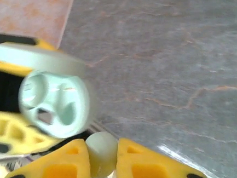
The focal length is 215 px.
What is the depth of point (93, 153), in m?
0.081
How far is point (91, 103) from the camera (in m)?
0.126
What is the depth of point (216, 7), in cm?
37.7
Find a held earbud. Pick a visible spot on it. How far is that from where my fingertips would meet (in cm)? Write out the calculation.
Where the fingertips would meet: at (105, 150), depth ≈ 9.3 cm
Held earbud: at (101, 151), depth ≈ 8.2 cm
Ahead = object depth − fingertip depth = 8.2 − 9.3 = -1.1 cm
Right of the fingertips ≈ -0.2 cm
Down from the fingertips ≈ -0.4 cm
Distance = √(ahead² + right² + down²) = √((-1.1)² + (-0.2)² + (-0.4)²) = 1.2 cm
